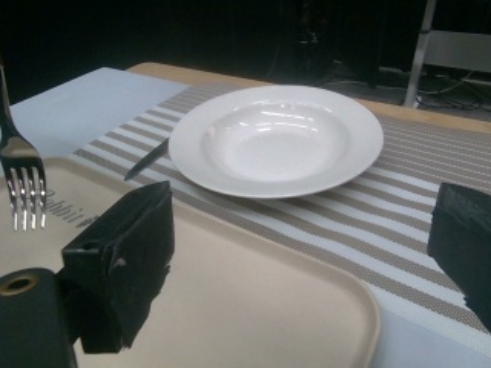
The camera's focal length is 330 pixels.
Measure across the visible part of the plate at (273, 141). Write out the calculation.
True span ≈ 20.6 cm
Edge pixels: (171, 141), (382, 141)
Span in pixels = 382 - 171 = 211 px
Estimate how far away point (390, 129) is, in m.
0.396
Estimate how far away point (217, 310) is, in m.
0.223
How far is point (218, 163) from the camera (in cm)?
33.6
